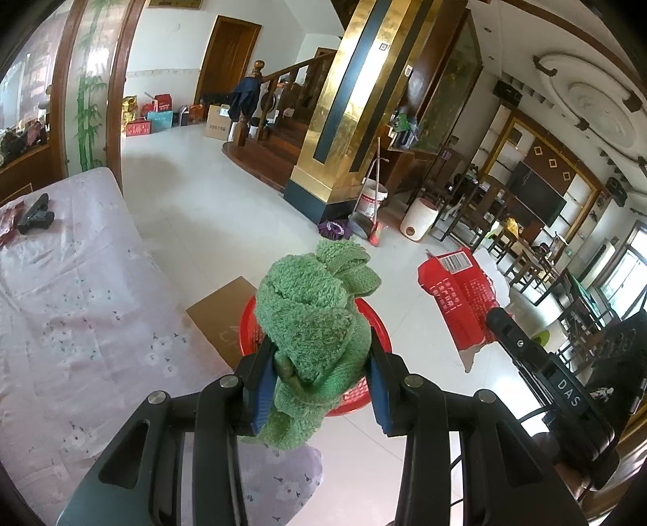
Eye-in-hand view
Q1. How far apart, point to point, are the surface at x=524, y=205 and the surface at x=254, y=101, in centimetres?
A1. 469.4cm

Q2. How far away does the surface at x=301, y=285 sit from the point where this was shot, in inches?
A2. 3.6in

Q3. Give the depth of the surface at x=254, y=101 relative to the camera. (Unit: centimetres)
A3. 227.7cm

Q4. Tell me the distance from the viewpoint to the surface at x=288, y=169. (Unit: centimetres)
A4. 233.5cm

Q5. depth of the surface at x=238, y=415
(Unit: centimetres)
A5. 6.2cm

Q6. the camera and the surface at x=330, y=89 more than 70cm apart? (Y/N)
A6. Y

